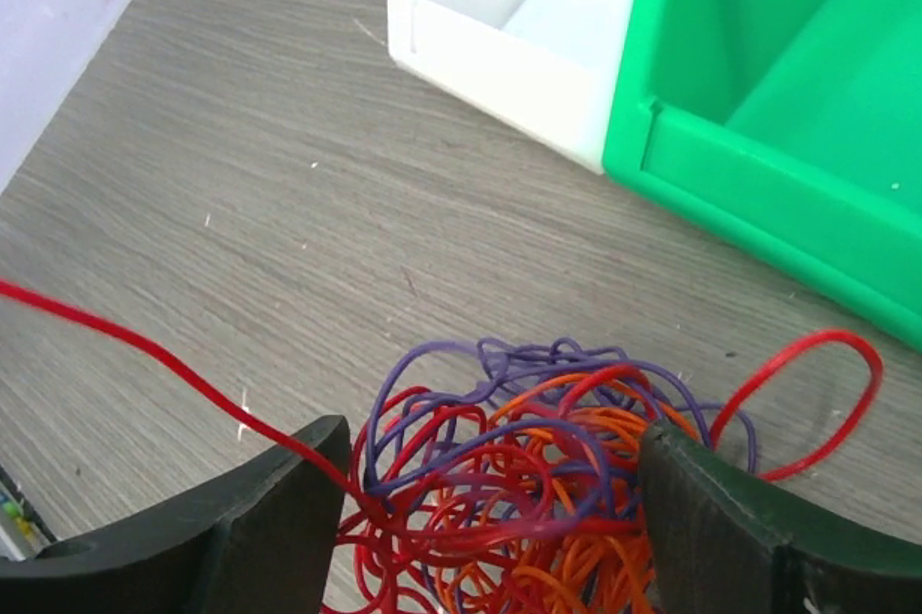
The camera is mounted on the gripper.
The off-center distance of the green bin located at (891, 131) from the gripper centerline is 12.6 cm to the right.
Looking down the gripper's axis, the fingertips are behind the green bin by 10.2 cm.
